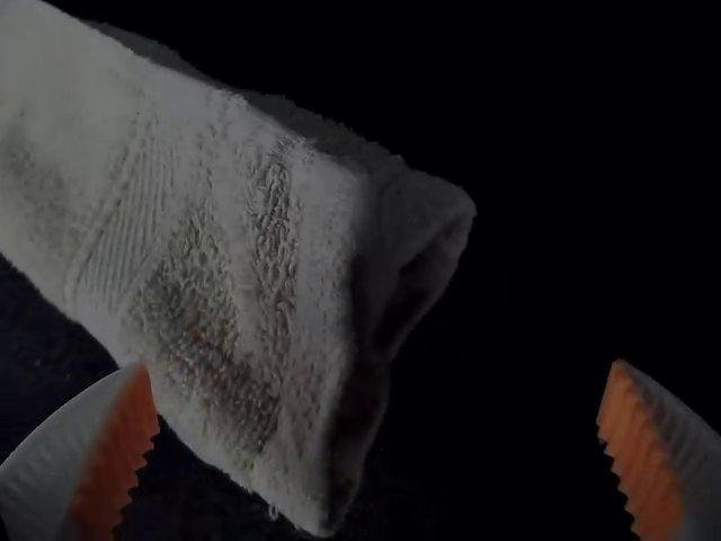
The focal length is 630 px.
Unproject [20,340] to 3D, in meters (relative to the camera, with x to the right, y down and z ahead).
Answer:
(-0.144, 0.024, 0.218)

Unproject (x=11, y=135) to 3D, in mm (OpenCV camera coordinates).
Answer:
(-124, -51, 177)

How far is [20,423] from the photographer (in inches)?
8.79

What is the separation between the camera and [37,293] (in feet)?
0.70

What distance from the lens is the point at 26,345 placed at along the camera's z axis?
217mm

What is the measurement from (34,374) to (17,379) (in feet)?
0.05

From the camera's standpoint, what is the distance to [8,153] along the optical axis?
17.6 cm

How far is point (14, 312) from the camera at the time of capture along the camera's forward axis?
0.22m

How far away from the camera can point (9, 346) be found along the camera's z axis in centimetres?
22.2

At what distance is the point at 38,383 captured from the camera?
0.705 feet

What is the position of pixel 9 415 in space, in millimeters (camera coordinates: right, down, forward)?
(-160, 59, 227)

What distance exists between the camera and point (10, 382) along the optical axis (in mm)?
224

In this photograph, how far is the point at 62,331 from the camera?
20.6 cm
